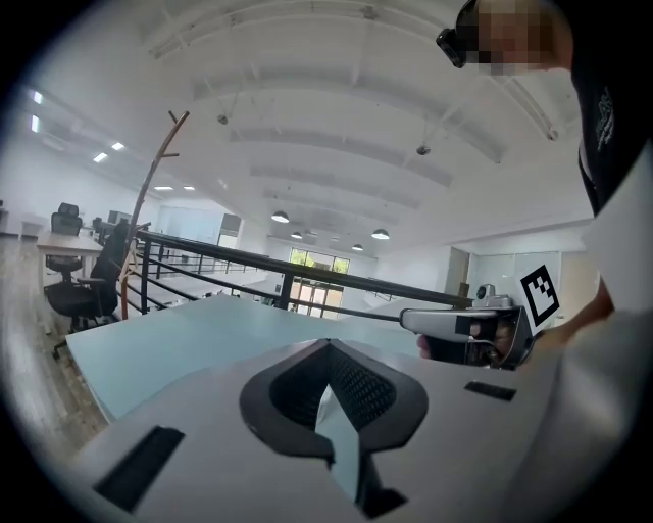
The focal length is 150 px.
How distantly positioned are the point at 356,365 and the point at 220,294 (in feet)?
3.251

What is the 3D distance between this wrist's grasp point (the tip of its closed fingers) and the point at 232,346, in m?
0.454

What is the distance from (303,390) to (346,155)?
160.24 inches

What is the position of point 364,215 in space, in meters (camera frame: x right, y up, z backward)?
(1.284, 1.637, -5.100)

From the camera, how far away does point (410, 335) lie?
0.794m

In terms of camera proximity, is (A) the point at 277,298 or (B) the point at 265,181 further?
(B) the point at 265,181

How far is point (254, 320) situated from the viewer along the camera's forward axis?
24.45 inches

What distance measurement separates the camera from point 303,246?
6.830 m

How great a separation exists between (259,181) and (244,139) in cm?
166.1

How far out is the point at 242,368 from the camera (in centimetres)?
6.1

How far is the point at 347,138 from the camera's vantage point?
272.5cm

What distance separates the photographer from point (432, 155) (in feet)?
8.094

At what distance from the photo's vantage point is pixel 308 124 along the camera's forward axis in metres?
2.518

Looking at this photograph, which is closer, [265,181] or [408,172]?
[408,172]

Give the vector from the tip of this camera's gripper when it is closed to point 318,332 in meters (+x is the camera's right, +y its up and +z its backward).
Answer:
(-0.047, -0.263, -0.548)

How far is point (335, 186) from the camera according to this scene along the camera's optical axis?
4192mm

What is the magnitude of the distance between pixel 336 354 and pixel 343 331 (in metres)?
0.691

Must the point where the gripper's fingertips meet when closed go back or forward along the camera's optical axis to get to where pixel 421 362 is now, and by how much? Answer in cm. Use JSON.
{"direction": "back", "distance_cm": 5.0}

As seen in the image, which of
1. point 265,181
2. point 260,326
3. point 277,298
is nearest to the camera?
point 260,326

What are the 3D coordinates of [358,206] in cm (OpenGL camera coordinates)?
(104.7, 187.3, -495.5)

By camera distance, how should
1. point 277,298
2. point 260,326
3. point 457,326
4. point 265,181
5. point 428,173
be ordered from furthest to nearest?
point 265,181, point 428,173, point 277,298, point 260,326, point 457,326

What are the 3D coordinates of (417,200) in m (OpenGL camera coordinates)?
(2.661, 1.822, -3.986)

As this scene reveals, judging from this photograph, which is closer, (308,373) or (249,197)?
(308,373)

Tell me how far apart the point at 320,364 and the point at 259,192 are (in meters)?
6.002

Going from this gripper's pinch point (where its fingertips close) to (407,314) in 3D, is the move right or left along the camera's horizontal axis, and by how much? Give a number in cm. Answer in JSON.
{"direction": "right", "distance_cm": 8.0}

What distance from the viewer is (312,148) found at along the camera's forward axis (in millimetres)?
3160

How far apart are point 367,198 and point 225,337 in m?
4.848
